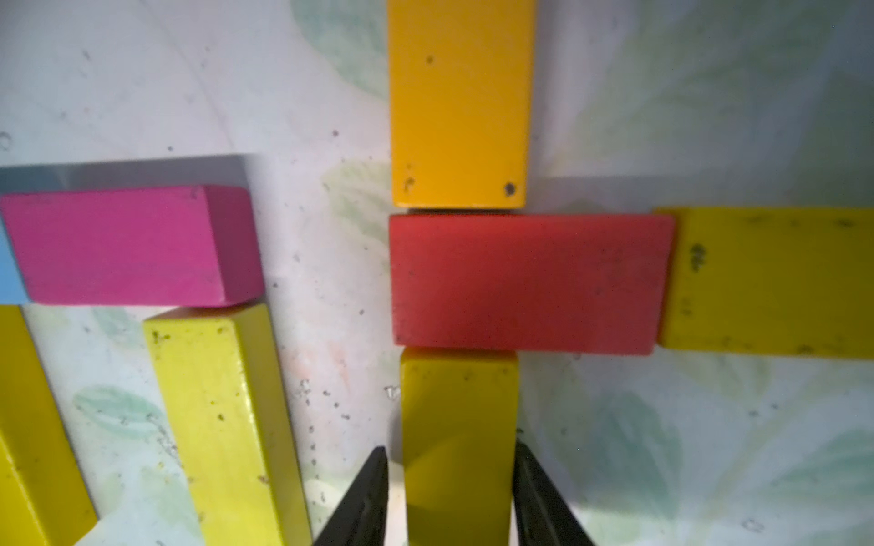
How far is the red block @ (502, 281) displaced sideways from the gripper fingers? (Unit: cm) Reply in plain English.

1.0 cm to the right to line up with the red block @ (502, 281).

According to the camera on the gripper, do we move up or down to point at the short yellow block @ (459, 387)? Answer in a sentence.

It has to go up to point at the short yellow block @ (459, 387).

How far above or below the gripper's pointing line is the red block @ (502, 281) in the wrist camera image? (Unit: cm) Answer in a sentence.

Moving 5.7 cm up aligns it.

